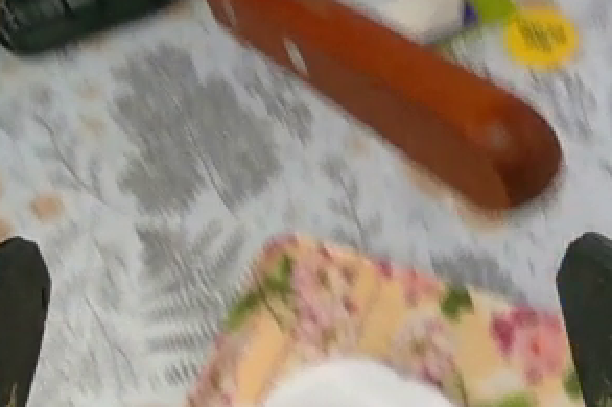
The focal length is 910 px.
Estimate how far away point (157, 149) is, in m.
0.603
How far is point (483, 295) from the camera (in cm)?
51.2
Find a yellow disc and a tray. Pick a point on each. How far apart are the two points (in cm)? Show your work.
Yellow disc: pixel (542, 32), depth ≈ 62.8 cm
Tray: pixel (333, 303), depth ≈ 52.5 cm
Gap across the image ≈ 22.6 cm
Depth gap = 62.8 − 52.5 = 10.3 cm
Straight-line distance = √(gap across the image² + depth gap²) = √(22.6² + 10.3²) = 24.8 cm
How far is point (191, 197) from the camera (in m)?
0.579
